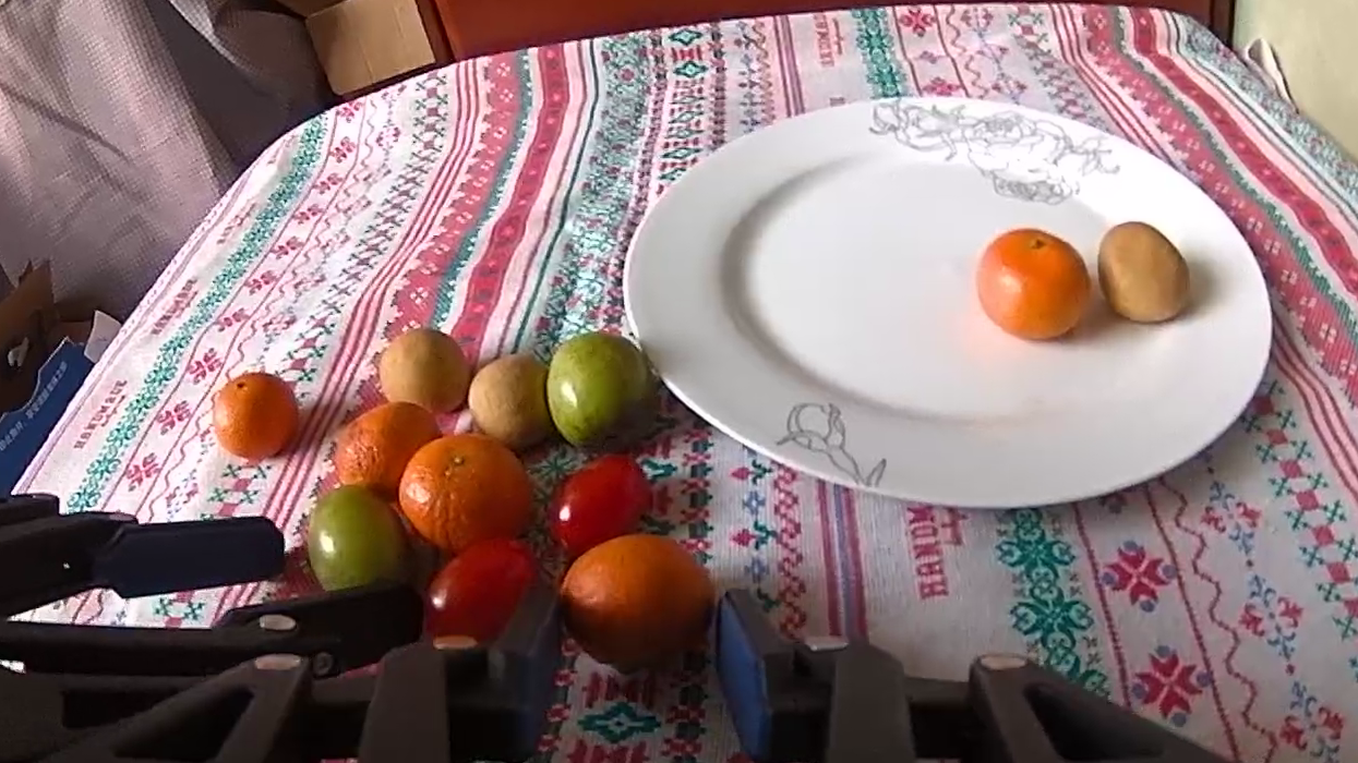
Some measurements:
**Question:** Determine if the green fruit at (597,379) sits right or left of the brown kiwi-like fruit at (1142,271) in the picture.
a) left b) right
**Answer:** a

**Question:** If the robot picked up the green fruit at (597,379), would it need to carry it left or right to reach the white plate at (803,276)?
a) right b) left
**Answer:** a

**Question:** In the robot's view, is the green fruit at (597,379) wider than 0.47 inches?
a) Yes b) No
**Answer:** a

